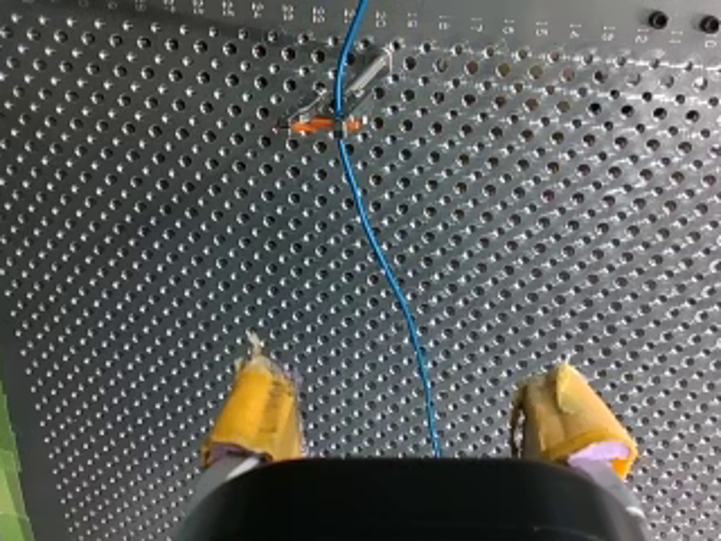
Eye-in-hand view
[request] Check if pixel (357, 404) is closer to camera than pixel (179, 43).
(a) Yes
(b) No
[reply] (b)
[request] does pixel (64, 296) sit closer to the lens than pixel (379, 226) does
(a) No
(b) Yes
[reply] (a)
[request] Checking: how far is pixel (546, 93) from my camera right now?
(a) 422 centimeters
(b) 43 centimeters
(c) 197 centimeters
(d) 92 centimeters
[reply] (b)
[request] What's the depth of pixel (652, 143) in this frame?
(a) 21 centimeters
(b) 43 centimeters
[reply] (b)
